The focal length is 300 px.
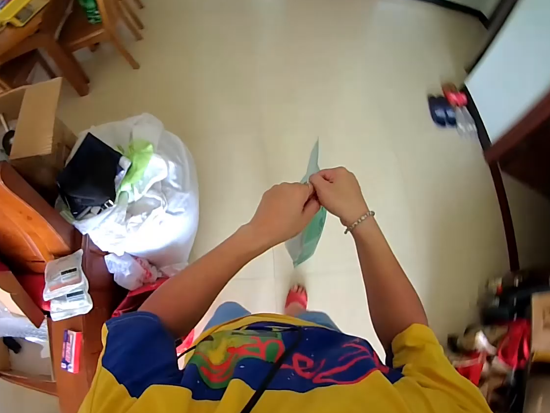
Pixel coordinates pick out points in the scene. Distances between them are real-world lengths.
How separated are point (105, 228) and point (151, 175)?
9.52 inches

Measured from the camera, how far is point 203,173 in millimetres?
1869

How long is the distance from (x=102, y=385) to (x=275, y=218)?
0.977 ft

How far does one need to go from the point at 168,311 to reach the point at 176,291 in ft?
0.10

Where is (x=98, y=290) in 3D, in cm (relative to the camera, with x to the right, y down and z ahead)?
(-65.5, 32.7, 96.2)

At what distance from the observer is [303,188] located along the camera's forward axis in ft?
1.46

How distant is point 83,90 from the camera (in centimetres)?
165.8

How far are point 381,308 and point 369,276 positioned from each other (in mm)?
54

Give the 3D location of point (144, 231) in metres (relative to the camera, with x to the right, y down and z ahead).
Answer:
(-0.427, 0.086, 0.927)

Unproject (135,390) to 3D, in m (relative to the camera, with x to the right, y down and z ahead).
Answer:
(-0.110, 0.159, 0.199)

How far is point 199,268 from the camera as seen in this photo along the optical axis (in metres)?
0.40

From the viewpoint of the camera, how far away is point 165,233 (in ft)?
3.29

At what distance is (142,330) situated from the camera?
12.06 inches

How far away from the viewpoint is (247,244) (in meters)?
0.41

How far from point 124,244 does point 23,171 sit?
1.336 feet

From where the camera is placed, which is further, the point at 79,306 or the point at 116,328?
the point at 79,306

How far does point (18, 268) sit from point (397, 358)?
1.24m

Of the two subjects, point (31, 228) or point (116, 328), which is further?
point (31, 228)

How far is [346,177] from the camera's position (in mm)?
447

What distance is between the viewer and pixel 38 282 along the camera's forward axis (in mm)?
865
